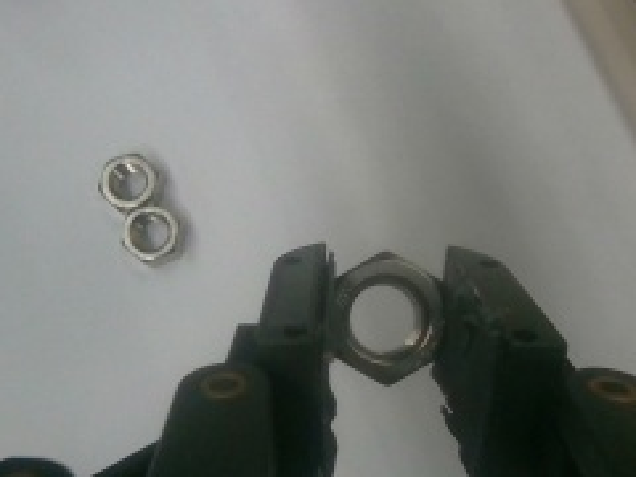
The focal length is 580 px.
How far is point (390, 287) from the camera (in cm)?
9.3
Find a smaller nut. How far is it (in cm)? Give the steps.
Position in the image: (131, 178)
Edges: (104, 194), (154, 169)
Apparent span = √((154 - 104)² + (194 - 169)²) = 56 px
True span ≈ 2.1 cm
Depth = focal length × true span / apparent span = 580 × 2.1 / 56 = 21.8 cm
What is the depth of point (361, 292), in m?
0.093
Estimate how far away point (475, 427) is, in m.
0.080
